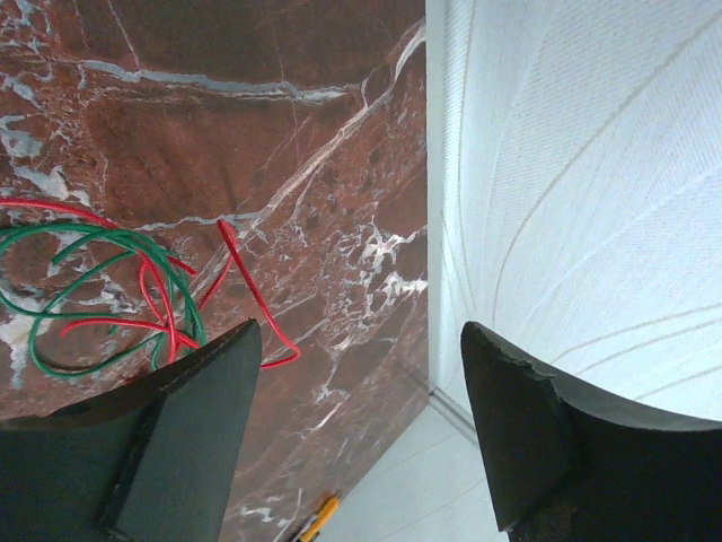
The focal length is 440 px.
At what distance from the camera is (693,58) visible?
6.81 inches

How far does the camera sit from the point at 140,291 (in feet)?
0.614

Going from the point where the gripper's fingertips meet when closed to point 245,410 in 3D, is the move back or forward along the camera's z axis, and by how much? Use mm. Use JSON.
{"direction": "back", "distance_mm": 20}

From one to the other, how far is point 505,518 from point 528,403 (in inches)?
1.42

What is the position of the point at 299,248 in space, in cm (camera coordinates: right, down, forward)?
(-3.6, -1.3, 25.1)

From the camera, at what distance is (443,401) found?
2.767 feet

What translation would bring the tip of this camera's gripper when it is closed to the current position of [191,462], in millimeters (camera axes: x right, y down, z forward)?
(-29, 21, -59)

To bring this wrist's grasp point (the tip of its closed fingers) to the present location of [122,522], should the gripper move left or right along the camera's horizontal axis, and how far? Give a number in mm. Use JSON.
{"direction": "left", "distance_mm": 32}

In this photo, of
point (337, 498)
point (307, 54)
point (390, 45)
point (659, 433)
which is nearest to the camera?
point (659, 433)

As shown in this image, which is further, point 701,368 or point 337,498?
point 337,498

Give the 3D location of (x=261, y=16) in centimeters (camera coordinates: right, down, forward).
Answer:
(-3.6, -9.1, 15.6)

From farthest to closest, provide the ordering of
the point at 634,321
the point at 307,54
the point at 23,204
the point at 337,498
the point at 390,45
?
the point at 337,498, the point at 634,321, the point at 390,45, the point at 307,54, the point at 23,204

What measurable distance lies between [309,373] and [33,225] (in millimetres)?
246

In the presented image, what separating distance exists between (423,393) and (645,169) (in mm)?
562

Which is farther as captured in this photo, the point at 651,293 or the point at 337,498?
the point at 337,498

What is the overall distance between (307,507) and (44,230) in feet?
1.853

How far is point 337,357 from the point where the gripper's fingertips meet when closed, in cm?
23.8

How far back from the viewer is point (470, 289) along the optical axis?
46.1 centimetres

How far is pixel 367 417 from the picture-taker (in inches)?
21.95

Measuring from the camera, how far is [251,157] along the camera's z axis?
0.622 ft

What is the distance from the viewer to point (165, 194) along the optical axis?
0.556 ft

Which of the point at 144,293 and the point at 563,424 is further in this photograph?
the point at 144,293

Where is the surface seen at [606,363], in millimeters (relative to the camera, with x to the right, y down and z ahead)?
(201, 75, 361)

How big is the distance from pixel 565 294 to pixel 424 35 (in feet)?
0.719

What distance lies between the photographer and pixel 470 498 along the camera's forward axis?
2.518 ft

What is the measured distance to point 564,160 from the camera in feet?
0.831

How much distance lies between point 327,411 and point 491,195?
0.854 feet
